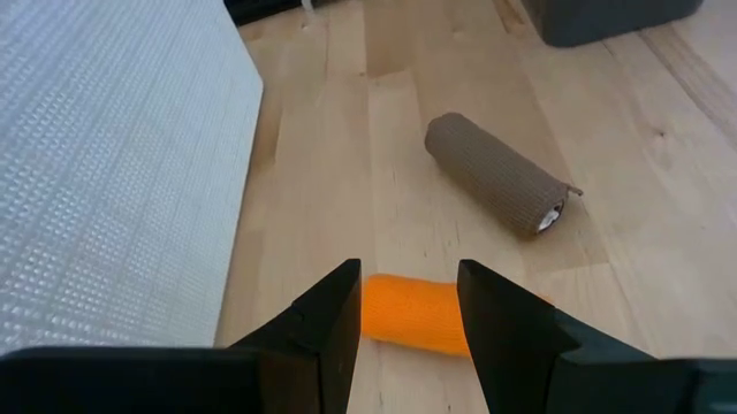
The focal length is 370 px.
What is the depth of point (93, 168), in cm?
18.8
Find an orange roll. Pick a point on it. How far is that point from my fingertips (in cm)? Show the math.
Where the fingertips would meet: pixel (406, 277), depth: about 11.0 cm
Orange roll: pixel (410, 309), depth: about 21.1 cm
Ahead = object depth - fingertip depth = 21.1 - 11.0 = 10.1 cm
Right of the fingertips: about 1.2 cm
Down from the fingertips: about 3.6 cm
Distance = sqrt(ahead^2 + right^2 + down^2) = sqrt(10.1^2 + 1.2^2 + 3.6^2) = 10.8 cm
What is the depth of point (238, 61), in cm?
38.4
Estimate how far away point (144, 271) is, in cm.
21.0
